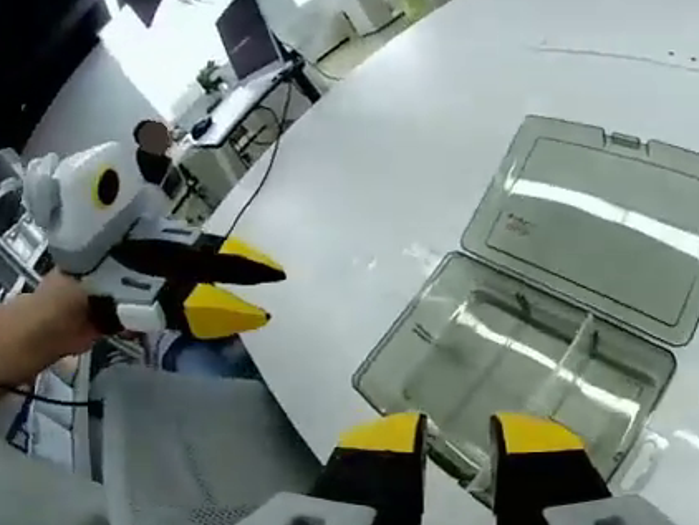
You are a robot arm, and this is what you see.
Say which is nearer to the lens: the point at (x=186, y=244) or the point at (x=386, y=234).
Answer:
the point at (x=186, y=244)
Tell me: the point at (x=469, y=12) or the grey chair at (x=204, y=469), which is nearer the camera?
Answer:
the grey chair at (x=204, y=469)
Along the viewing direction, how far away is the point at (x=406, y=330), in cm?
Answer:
23.1cm
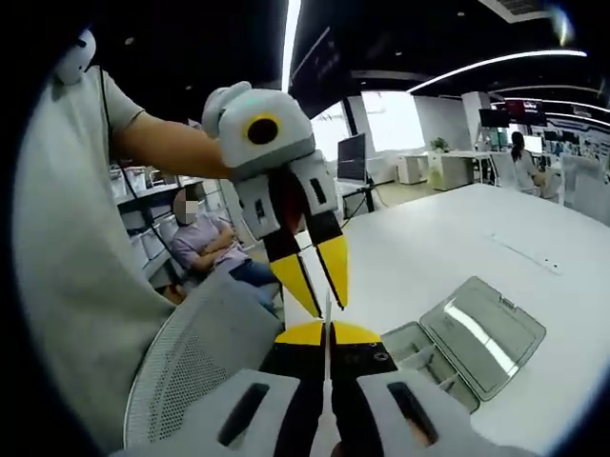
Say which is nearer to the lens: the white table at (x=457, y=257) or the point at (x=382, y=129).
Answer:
the white table at (x=457, y=257)
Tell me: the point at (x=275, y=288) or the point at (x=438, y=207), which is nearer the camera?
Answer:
the point at (x=438, y=207)
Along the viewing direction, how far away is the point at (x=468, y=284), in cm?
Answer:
23.9cm
